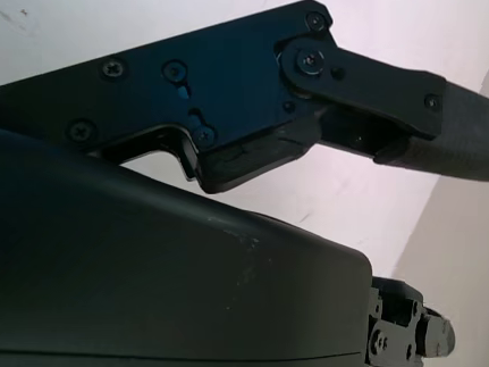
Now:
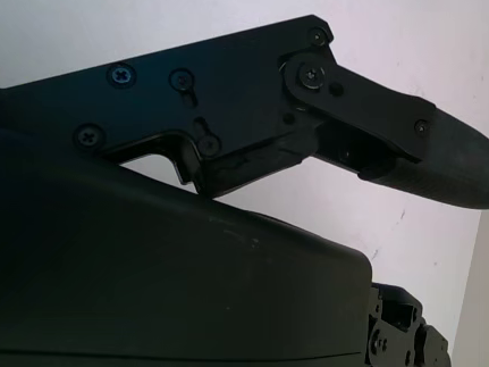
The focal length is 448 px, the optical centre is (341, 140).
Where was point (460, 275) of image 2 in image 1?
[390, 259]
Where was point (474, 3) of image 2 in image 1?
[461, 8]
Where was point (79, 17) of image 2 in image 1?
out of view
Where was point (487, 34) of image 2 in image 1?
[468, 40]
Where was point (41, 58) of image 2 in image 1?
out of view
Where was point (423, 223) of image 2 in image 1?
[362, 202]
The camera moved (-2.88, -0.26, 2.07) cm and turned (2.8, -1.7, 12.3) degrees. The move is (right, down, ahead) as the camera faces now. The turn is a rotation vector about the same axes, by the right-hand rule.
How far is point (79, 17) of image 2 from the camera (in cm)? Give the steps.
In image 1: out of view, so can't triangulate
Depth ≈ 17.8 cm
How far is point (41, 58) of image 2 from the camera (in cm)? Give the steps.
In image 1: out of view, so can't triangulate
Depth ≈ 16.7 cm
